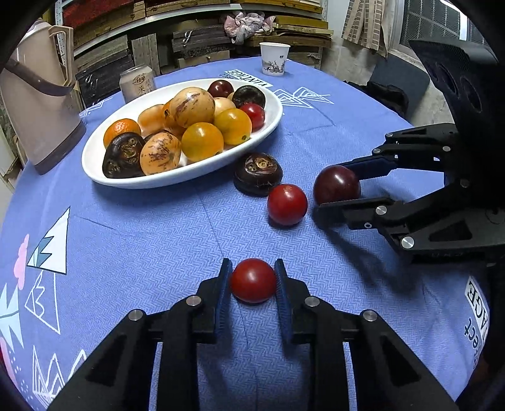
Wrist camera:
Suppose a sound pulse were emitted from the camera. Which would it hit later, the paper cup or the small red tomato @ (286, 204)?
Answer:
the paper cup
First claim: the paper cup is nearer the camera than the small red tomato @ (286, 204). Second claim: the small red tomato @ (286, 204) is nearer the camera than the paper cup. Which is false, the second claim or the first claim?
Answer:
the first claim
